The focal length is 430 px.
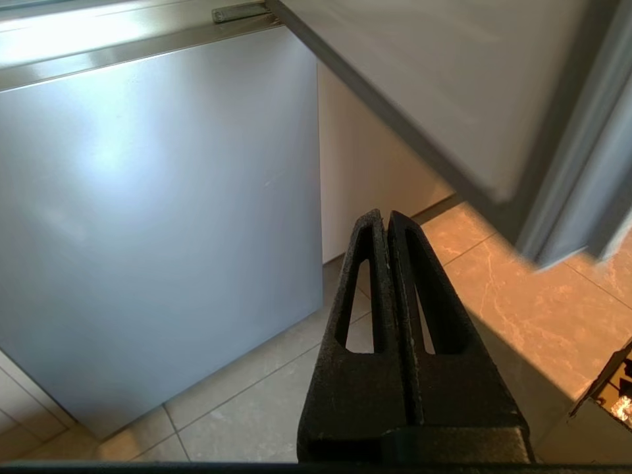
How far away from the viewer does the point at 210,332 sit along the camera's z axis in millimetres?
967

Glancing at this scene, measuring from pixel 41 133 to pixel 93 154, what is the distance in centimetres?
6.3

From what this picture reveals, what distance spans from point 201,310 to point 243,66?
0.503 metres

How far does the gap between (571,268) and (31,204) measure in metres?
1.376

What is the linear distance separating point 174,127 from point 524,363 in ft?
3.291

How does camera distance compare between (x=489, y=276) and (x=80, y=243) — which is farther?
(x=489, y=276)

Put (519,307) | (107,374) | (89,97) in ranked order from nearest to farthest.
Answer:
(89,97) → (107,374) → (519,307)

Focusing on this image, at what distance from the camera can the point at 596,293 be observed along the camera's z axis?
1218 mm

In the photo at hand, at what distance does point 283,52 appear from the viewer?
671mm

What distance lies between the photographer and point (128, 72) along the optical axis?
56.5 cm

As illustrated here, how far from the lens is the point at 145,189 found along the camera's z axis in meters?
0.674

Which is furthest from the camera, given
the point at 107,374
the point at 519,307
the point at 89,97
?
the point at 519,307

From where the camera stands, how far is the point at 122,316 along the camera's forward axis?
79.5 centimetres

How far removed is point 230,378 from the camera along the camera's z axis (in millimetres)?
1094

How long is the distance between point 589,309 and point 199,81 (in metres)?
1.196

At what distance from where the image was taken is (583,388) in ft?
3.363

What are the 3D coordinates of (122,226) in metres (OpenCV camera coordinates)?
(-0.303, -0.017, 0.692)

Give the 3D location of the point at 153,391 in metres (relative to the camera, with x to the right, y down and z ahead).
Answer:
(-0.362, 0.344, 0.976)

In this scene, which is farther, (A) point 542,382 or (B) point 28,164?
(A) point 542,382

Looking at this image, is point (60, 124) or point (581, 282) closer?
point (60, 124)

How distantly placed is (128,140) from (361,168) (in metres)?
0.585

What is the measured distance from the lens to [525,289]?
49.02 inches

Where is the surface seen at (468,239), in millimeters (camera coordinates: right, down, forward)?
(507, 8, 1394)
